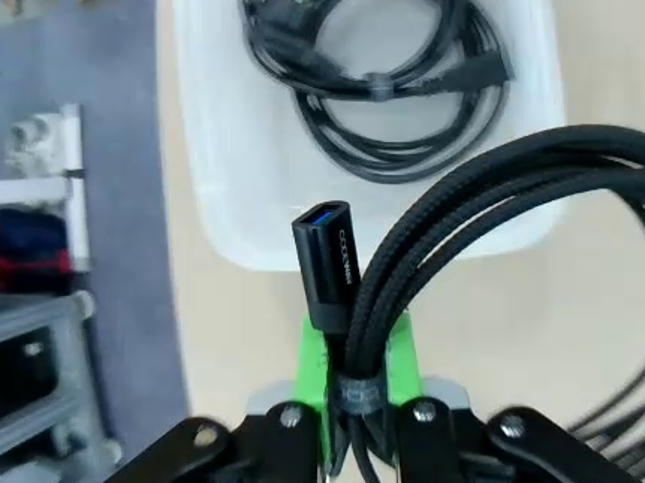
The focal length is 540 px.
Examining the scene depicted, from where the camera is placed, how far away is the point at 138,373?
1.569 meters

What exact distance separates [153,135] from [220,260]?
3.712ft

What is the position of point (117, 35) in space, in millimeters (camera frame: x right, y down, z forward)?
(-623, -607, 1467)

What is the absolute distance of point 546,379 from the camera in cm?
38.9

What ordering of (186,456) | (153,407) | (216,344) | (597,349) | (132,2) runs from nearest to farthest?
(186,456) < (597,349) < (216,344) < (132,2) < (153,407)

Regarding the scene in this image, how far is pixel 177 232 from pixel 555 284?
312 millimetres

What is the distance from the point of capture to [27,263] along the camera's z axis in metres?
1.462

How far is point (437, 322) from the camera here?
40.8 centimetres

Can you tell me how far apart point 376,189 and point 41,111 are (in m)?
1.560

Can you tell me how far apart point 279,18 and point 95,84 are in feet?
4.541

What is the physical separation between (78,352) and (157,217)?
46.5 cm

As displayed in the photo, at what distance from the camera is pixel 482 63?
31.8 cm

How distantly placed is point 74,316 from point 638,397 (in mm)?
1462

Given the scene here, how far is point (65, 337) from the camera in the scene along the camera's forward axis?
1437 millimetres

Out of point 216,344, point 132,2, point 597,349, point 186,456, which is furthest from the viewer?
point 132,2

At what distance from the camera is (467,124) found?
347 millimetres

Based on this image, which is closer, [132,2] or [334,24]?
[334,24]

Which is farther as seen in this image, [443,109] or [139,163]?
[139,163]

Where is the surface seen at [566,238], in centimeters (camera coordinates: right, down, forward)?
(18.0, -0.1, 37.3)

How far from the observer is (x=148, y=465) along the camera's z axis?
0.312 feet

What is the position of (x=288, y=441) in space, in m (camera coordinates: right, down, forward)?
(-0.007, 0.039, 0.101)

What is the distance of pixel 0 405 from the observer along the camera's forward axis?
1.417 m

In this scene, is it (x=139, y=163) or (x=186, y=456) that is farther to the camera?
(x=139, y=163)
